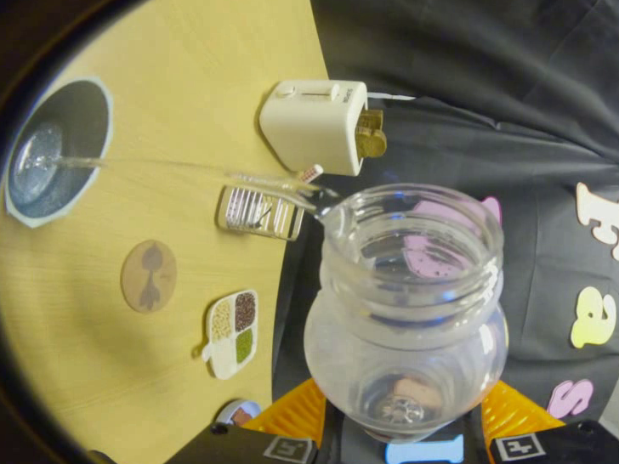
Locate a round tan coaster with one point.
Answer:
(148,276)

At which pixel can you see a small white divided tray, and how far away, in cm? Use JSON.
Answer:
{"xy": [232, 332], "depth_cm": 40.8}

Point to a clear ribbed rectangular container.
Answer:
[260,211]

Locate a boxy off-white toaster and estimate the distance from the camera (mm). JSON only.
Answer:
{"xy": [315, 126], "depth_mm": 412}

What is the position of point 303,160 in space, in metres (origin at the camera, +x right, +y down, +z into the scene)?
(-0.018, -0.157, 0.526)

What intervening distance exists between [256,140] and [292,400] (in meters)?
0.452

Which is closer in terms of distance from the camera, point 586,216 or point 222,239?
point 222,239

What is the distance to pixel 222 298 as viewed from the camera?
0.388m

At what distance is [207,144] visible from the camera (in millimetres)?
342

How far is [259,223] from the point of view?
0.391 meters

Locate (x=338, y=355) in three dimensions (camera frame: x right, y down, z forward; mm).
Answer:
(7, 46, 84)

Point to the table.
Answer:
[197, 30]

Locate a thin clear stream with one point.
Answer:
[197, 171]

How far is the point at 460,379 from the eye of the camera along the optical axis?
67 mm

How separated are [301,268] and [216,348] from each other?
44.7 centimetres

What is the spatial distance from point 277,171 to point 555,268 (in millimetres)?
856

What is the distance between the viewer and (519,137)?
0.753 m

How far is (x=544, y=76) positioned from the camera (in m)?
0.520

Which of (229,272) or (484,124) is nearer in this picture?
(229,272)

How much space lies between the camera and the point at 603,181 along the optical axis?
0.620m

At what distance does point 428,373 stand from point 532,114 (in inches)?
43.78

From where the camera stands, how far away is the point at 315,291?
75.8cm

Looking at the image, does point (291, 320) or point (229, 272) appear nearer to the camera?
point (229, 272)
